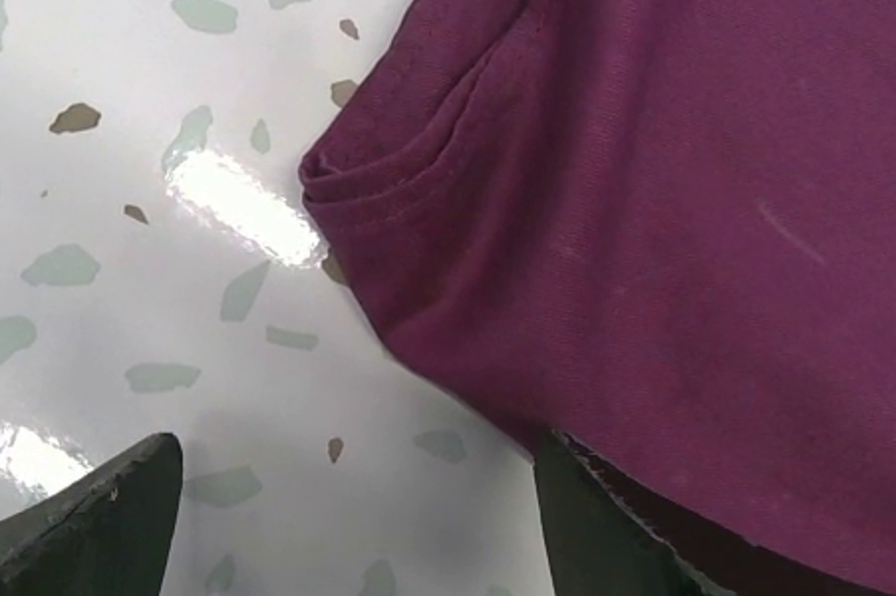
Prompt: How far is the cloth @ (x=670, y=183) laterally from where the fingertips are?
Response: 6.5 cm to the right

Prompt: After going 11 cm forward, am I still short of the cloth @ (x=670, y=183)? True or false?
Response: false

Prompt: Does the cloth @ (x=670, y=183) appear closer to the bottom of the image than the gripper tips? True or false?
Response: false

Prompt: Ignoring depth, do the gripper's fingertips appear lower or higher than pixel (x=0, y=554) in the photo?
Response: higher

